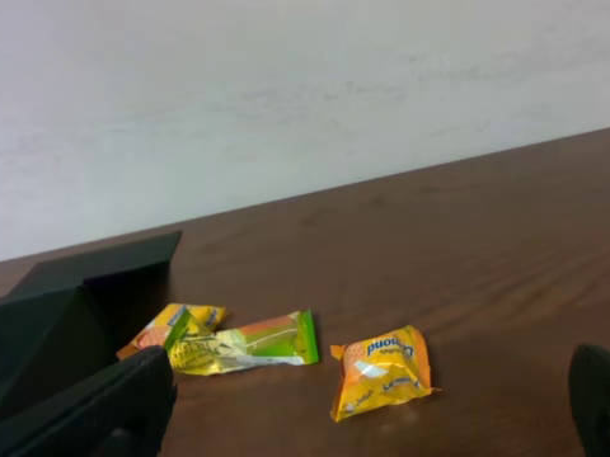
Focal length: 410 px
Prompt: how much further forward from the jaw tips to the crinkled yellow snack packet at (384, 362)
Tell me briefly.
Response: 134 mm from the fingertips.

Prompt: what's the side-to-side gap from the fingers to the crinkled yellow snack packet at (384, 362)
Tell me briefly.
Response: Around 12 mm right.

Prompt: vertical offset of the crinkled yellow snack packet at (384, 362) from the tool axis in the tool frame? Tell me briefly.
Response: It's 119 mm down.

